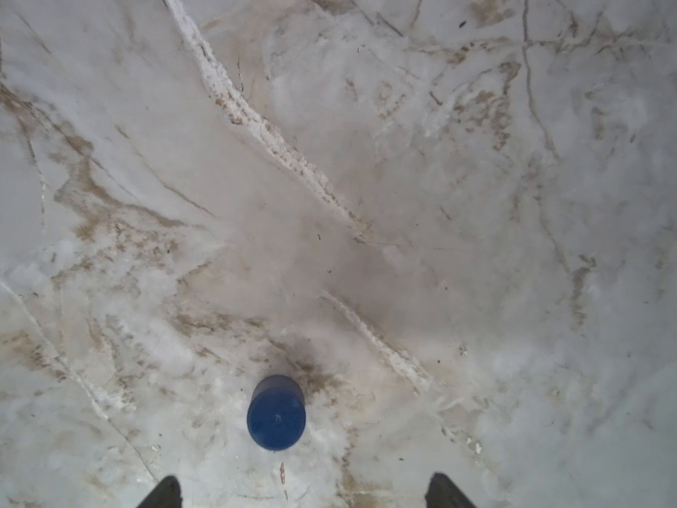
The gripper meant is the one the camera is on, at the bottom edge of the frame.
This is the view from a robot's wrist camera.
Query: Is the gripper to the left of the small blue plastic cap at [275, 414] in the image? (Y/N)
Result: N
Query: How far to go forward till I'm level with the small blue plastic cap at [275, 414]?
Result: 4.5 centimeters more.
